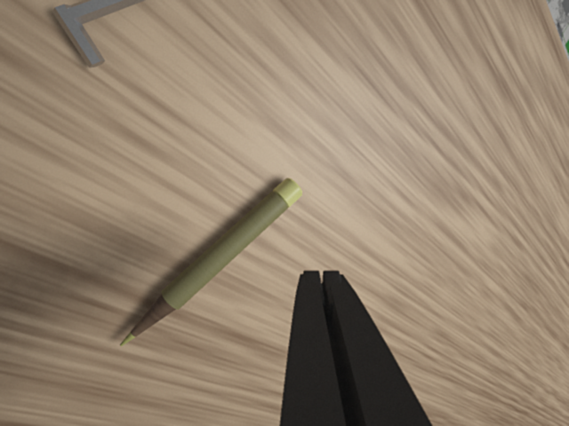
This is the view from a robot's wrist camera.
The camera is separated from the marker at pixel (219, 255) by 15.9 centimetres.
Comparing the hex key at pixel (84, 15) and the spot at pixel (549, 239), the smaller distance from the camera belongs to the hex key at pixel (84, 15).
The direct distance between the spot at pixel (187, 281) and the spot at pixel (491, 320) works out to 32.4 centimetres.
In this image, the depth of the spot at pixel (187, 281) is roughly 15.5 centimetres.
